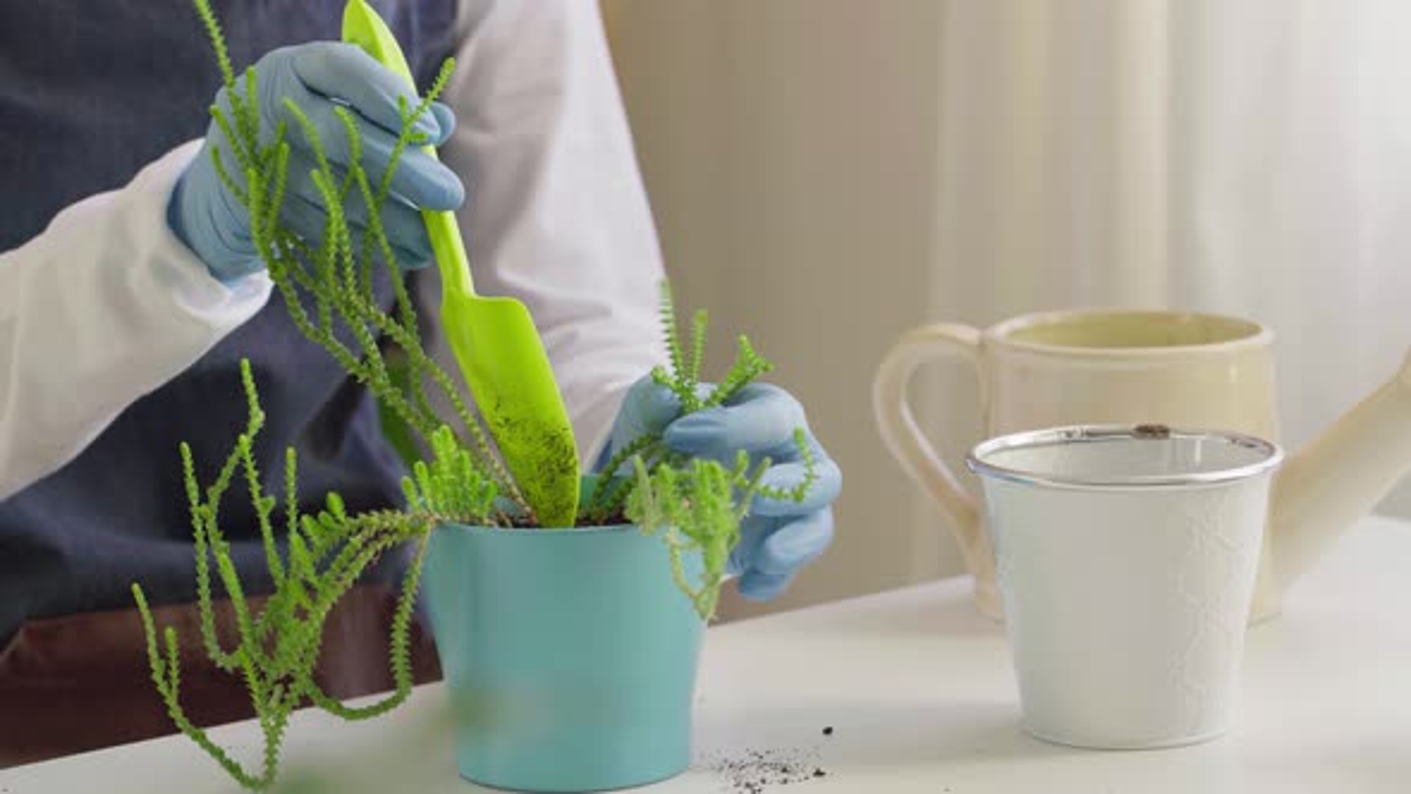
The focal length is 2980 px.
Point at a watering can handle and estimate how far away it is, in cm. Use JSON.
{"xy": [912, 434], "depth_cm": 143.7}
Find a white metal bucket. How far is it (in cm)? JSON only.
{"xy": [1127, 575], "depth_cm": 118.2}
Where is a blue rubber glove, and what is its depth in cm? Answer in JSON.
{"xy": [302, 199], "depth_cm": 131.7}
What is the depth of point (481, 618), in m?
1.16
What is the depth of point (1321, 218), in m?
1.84
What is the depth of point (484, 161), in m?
1.81
